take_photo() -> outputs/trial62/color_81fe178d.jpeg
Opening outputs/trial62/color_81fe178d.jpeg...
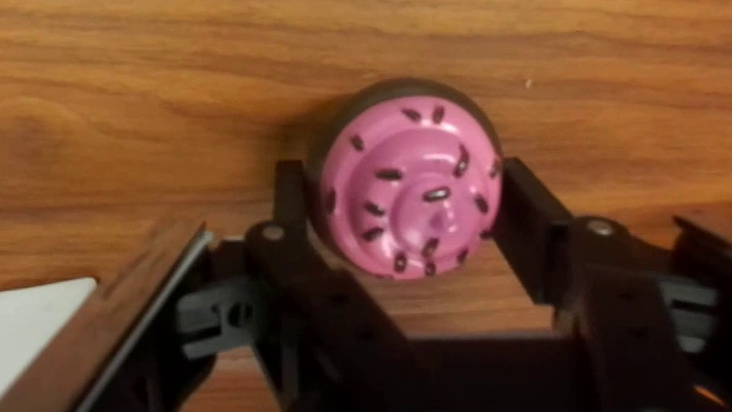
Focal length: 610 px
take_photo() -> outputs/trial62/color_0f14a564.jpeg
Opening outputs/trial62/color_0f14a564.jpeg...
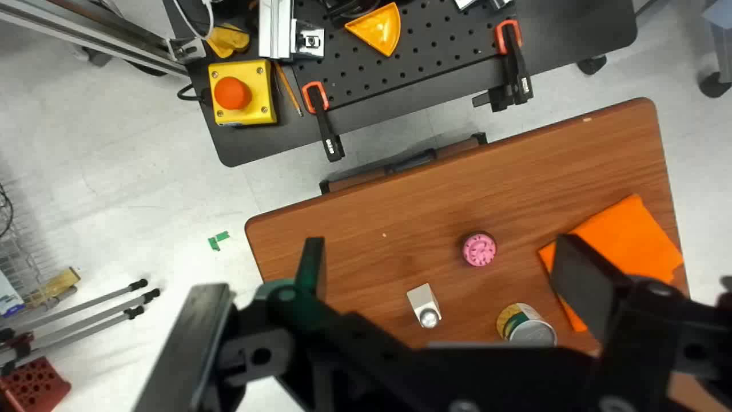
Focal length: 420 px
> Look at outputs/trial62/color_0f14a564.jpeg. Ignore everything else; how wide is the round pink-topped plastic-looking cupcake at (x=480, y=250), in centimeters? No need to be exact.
5
